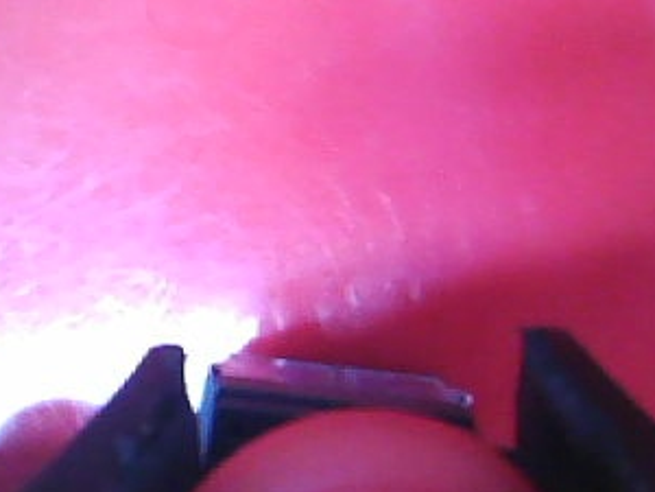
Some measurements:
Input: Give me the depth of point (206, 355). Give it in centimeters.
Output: 17.3 centimeters
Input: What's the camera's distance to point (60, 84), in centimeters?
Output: 17.5 centimeters
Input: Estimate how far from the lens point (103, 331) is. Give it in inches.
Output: 6.9 inches
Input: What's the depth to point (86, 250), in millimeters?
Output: 174 millimeters
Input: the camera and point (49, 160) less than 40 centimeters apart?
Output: Yes
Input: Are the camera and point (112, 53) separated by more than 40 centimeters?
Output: No
